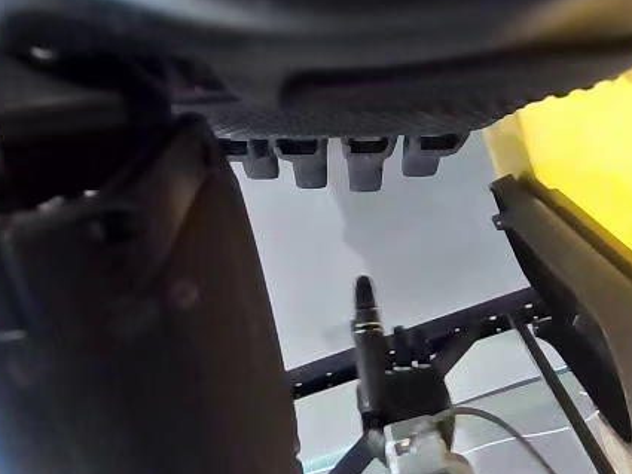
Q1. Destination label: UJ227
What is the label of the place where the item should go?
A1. The item should go to the place labelled UJ227.

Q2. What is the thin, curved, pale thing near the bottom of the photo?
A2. A cable or wire.

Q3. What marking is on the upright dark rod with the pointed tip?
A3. It has thin gold-coloured bands around it.

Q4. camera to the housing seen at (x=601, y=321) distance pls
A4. ~27.3 cm

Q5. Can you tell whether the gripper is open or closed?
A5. No, the view is too close and blurry to tell for sure whether the gripper is open or closed.

